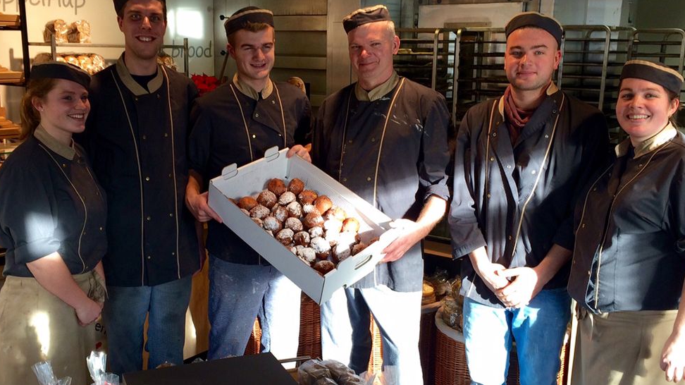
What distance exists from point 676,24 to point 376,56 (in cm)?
756

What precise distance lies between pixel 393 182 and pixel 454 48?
9.81ft

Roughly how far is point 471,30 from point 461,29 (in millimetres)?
203

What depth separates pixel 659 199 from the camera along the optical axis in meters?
1.81

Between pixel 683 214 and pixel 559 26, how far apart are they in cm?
79

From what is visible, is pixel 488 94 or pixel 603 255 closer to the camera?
pixel 603 255

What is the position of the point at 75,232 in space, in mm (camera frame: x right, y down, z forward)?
(-932, 138, 2085)

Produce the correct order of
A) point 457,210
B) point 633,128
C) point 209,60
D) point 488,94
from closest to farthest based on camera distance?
1. point 633,128
2. point 457,210
3. point 488,94
4. point 209,60

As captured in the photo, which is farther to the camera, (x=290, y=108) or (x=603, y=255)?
(x=290, y=108)

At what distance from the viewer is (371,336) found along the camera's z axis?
263 centimetres

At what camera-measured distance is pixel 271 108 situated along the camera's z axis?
238 cm

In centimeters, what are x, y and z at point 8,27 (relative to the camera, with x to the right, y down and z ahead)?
(-226, -112, 402)

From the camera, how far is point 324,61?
5.46 meters

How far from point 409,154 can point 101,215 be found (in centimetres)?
114

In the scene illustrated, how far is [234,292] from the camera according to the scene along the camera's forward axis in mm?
2383

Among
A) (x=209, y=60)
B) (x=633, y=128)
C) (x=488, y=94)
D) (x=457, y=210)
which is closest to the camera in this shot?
(x=633, y=128)

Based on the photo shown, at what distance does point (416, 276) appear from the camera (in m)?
2.27

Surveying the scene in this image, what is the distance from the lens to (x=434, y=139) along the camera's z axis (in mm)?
2241

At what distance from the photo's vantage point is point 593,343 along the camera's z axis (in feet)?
6.63

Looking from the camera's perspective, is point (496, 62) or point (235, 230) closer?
point (235, 230)

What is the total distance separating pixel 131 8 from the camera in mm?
2250

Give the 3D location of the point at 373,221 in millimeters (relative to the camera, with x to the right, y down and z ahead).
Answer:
(105, 97, 2038)

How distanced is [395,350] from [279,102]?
3.54 feet
